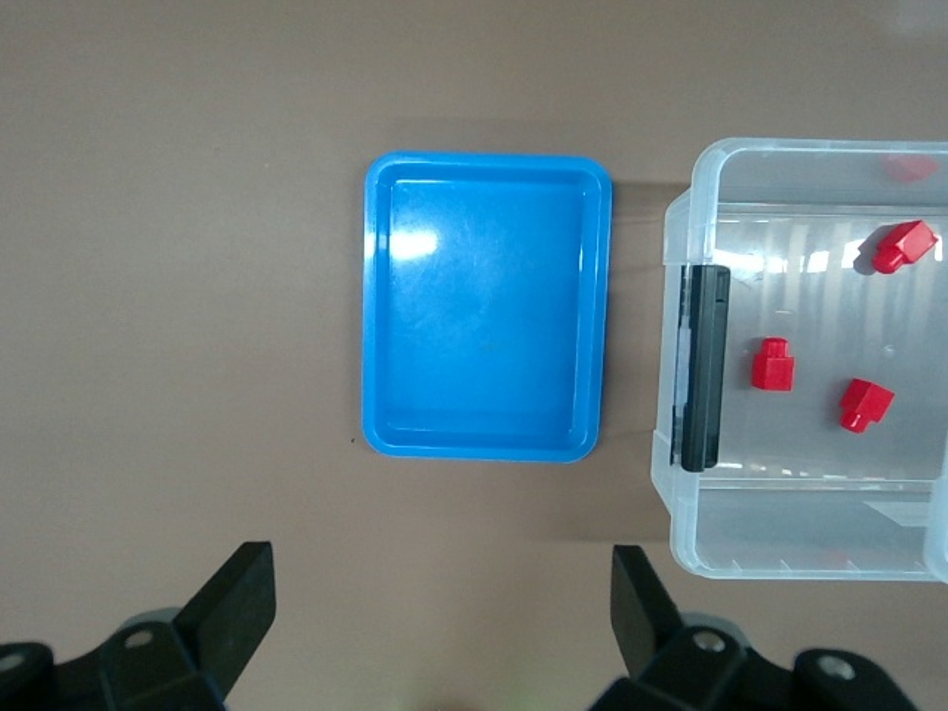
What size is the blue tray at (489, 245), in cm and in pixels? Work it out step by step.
True size ≈ 32.9 cm
Edges: (479, 457), (489, 155)
Apparent size = √((489 − 479)² + (457 − 155)²) = 302 px
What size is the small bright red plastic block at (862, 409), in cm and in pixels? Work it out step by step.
True size ≈ 5.7 cm
Edges: (852, 430), (875, 383)
Apparent size = √((875 − 852)² + (430 − 383)²) = 52 px
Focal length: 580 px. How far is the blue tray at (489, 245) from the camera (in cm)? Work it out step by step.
Depth = focal length × true size / apparent size = 580 × 32.9 / 302 = 63.2 cm
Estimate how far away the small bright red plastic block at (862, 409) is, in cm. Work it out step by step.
Depth = focal length × true size / apparent size = 580 × 5.7 / 52 = 63.6 cm
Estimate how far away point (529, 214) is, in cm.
63.8
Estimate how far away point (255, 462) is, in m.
0.677
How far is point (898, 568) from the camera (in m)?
0.525
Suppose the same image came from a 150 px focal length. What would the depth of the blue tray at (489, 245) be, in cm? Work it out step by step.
Depth = focal length × true size / apparent size = 150 × 32.9 / 302 = 16.3 cm
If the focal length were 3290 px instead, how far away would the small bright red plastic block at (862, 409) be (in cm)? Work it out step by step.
Depth = focal length × true size / apparent size = 3290 × 5.7 / 52 = 360.6 cm
